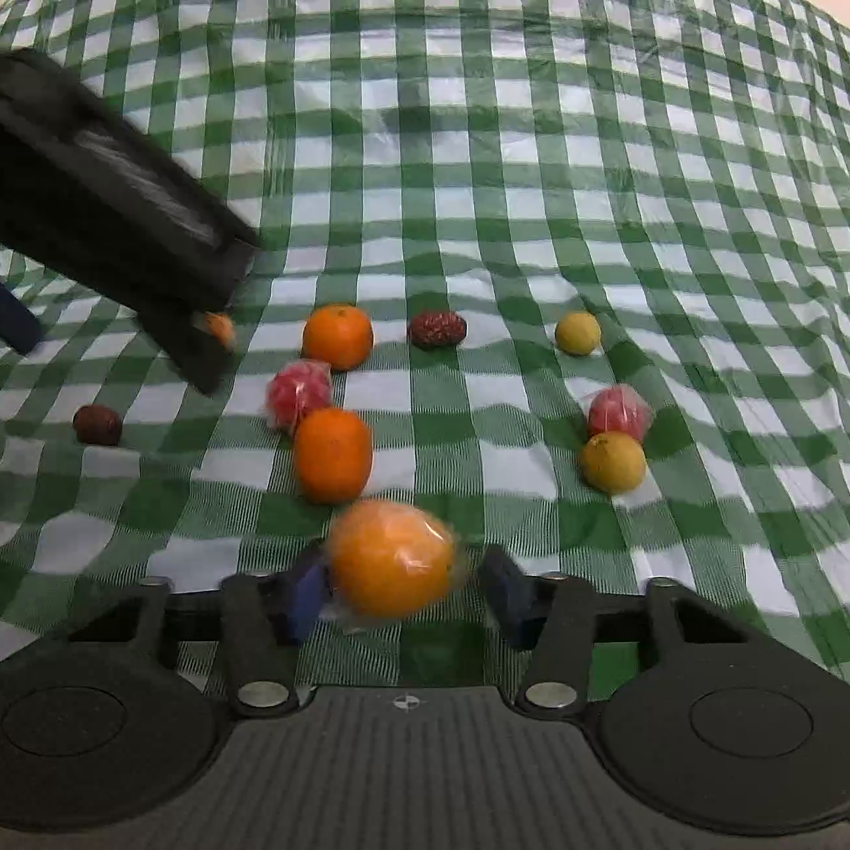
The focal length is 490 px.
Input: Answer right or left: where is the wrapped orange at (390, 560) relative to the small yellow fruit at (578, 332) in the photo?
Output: Left.
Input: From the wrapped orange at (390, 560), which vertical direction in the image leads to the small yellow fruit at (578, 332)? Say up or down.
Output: Up.
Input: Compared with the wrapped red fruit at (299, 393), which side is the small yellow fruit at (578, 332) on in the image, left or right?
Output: Right.
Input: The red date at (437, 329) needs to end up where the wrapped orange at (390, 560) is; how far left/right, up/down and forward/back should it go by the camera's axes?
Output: 2 centimeters left, 9 centimeters down, 13 centimeters back.
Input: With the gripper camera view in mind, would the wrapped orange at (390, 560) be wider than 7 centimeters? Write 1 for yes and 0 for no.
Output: 0
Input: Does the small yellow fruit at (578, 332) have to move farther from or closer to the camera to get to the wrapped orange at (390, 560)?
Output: Closer.
